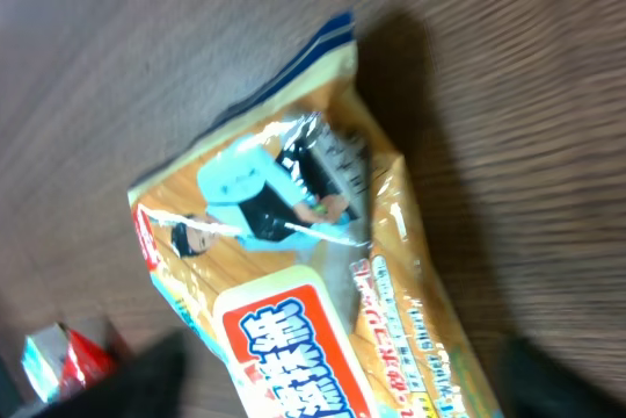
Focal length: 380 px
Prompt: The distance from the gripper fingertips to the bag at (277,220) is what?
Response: 51 millimetres.

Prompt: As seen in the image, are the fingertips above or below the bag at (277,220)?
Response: Below.

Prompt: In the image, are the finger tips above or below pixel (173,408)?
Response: Above.

